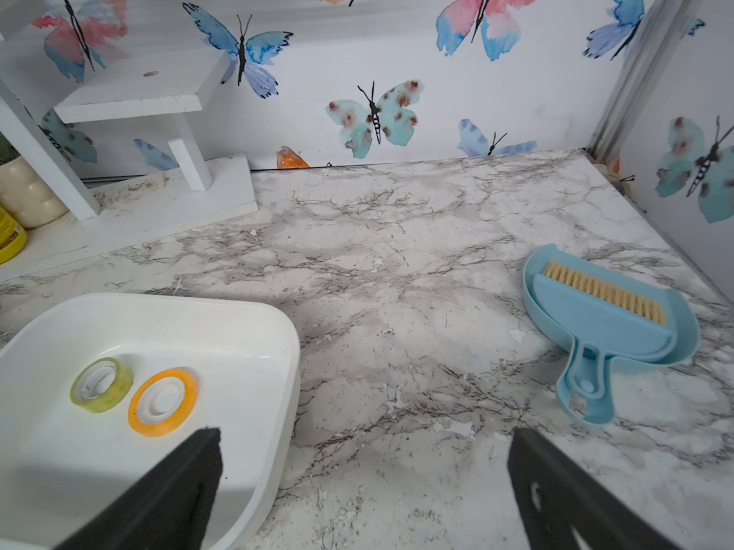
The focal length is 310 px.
How much farther than point [498, 344] is point [206, 223] from the camera (centimeters)? -> Point [206, 223] is farther from the camera than point [498, 344] by 12.1 cm.
How much farther than point [423, 474] is point [136, 121] from the camera (centimeters)? -> Point [136, 121] is farther from the camera than point [423, 474] by 24.0 cm.
How much farther than point [406, 506] is point [304, 193] from the camera (centimeters)? -> Point [304, 193] is farther from the camera than point [406, 506] by 23.8 cm.
Is it more than 12 cm from the camera to point [8, 424]? True or false? -> True
What's the 3D distance point [498, 344] to point [206, 223] (centimeters)? -> Going straight from point [498, 344] to point [206, 223] covers 38.7 cm.
Can you measure point [136, 121] to point [423, 474] (centimeters)? -> As the crow flies, point [136, 121] to point [423, 474] is 59.6 cm.
